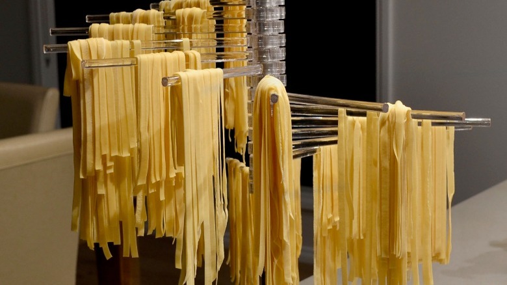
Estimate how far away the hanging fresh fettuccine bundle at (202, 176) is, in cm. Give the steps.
Edges: (201, 69), (205, 284)
Real size ≈ 22.0 cm
Apparent size = √((205 − 201)² + (284 − 69)²) = 215 px
Focal length ≈ 1360 px
Depth = focal length × real size / apparent size = 1360 × 22.0 / 215 = 139.2 cm
